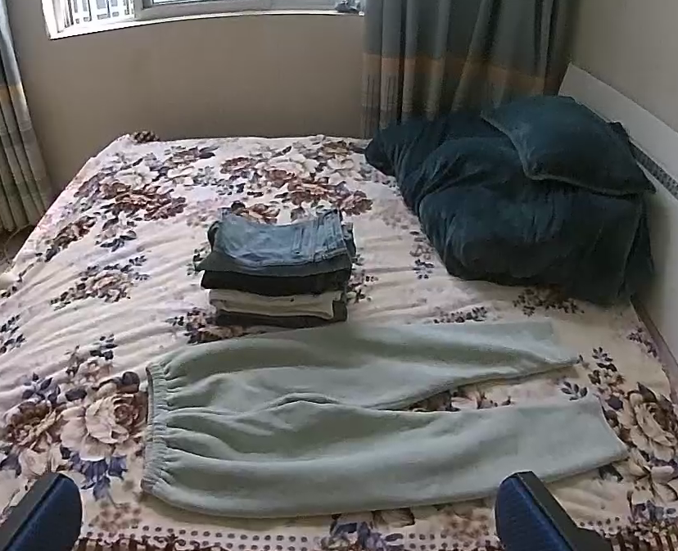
Given pixel (198, 215) and the dark teal bedding @ (530, 206), the farther one from the lens is pixel (198, 215).
The distance of the dark teal bedding @ (530, 206) from the pale green pants @ (350, 427) is about 75 cm.
The estimated depth of the waistband @ (157, 435) from the camera is 82 cm.
